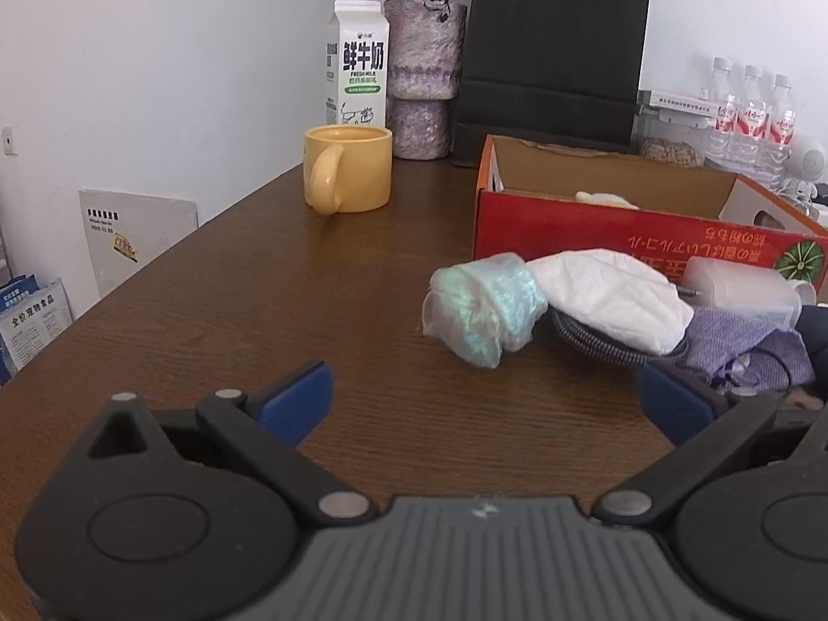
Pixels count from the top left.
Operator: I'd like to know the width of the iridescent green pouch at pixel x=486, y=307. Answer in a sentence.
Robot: The iridescent green pouch at pixel x=486, y=307 has a width of 63 millimeters.
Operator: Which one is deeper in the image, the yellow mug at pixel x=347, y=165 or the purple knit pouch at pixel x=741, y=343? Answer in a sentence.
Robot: Given the purple knit pouch at pixel x=741, y=343 and the yellow mug at pixel x=347, y=165, the farther one from the lens is the yellow mug.
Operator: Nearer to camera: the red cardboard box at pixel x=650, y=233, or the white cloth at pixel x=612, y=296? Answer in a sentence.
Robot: When the red cardboard box at pixel x=650, y=233 and the white cloth at pixel x=612, y=296 are compared by distance to the camera, the closer is the white cloth.
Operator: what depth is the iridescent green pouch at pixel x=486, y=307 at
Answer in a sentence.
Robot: From where the picture was taken, the iridescent green pouch at pixel x=486, y=307 is about 253 millimeters away.
